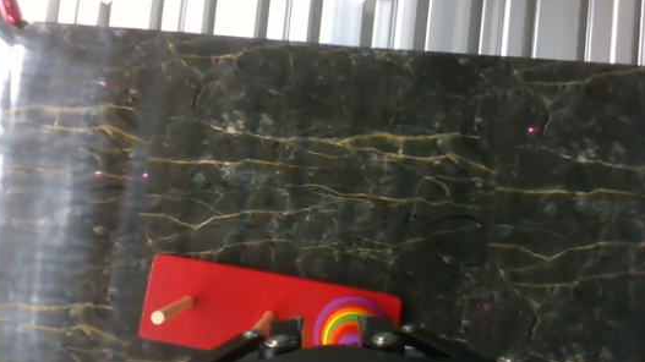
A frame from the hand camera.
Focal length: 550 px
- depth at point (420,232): 0.40 metres
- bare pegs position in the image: (173,311)
